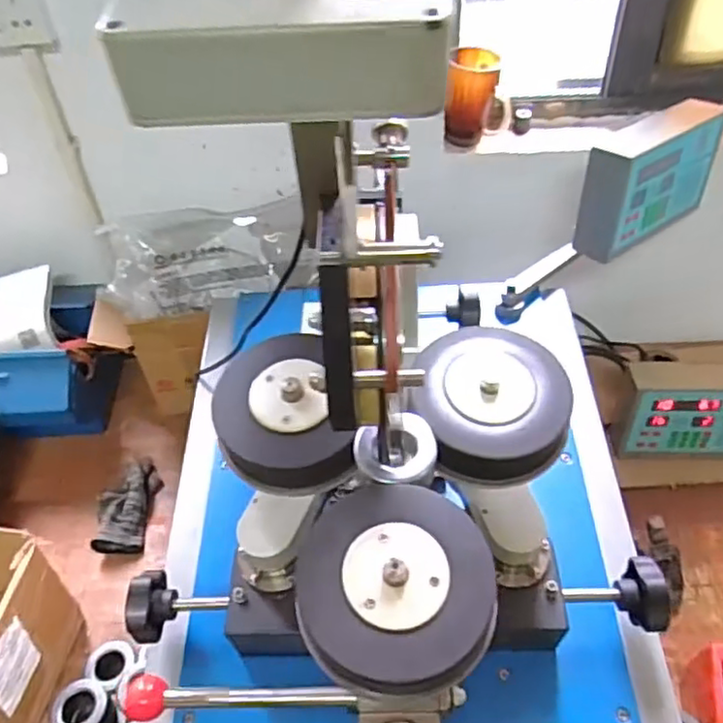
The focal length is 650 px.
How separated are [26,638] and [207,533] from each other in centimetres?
23.5

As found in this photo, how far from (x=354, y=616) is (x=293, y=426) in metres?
0.15

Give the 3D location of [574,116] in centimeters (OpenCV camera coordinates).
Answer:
(31.9, -36.7, 96.9)

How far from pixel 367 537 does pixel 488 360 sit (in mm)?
188

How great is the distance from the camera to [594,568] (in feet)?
2.16

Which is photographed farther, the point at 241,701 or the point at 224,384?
the point at 241,701

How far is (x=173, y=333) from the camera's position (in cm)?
96.5

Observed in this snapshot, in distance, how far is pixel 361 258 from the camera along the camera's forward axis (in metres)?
0.30

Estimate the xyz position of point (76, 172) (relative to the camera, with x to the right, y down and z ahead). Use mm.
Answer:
(-419, -277, 949)

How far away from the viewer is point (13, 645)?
0.69 meters

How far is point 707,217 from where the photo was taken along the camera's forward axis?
3.489 feet

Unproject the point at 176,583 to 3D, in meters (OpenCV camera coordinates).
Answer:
(-0.190, 0.229, 0.666)

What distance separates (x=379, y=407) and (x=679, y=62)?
2.556 feet

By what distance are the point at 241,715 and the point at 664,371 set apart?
699 millimetres

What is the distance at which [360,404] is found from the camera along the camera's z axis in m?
0.47

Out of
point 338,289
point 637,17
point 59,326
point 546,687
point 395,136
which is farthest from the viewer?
point 59,326

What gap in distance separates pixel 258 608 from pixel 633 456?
639 millimetres

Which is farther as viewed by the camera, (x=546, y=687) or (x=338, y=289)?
(x=546, y=687)

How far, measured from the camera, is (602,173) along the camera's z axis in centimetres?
79.7

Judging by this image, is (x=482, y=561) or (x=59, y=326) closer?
(x=482, y=561)

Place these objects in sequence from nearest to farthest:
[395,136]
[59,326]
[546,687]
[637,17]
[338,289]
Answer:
[338,289]
[395,136]
[546,687]
[637,17]
[59,326]

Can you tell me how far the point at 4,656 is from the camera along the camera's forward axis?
67.7 centimetres

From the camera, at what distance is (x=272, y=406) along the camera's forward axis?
521 mm
